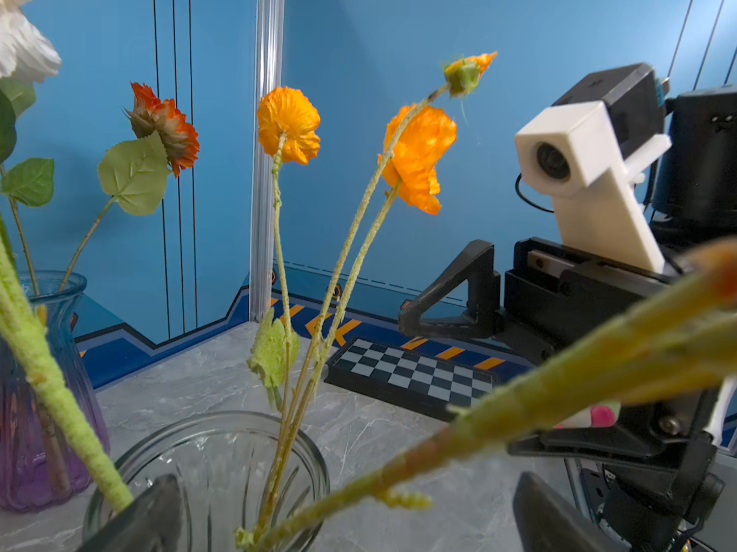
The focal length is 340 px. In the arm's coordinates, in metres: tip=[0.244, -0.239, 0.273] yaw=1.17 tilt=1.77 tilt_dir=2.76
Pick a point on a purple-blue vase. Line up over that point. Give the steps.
Purple-blue vase: pixel (34, 472)
Where the gripper would land: below the picture
Gap right in the picture ≈ -0.295 m
Gap up in the picture ≈ 0.220 m
Picture right, in the arm's axes = (cos(yaw), sin(yaw)) = (cos(1.17), sin(1.17)) = (0.390, 0.921)
Picture up, in the arm's axes = (-sin(yaw), cos(yaw)) = (-0.921, 0.390)
Move = gap right × picture right + gap up × picture up = -0.295 × (0.390, 0.921) + 0.220 × (-0.921, 0.390) = (-0.318, -0.186) m
New position = tip + move = (0.244, -0.239) + (-0.318, -0.186) = (-0.074, -0.425) m
Distance to move = √((-0.318)² + (-0.186)²) = 0.368 m
Lined up to begin with (within 0.02 m)? 0.368 ≥ 0.02, so no
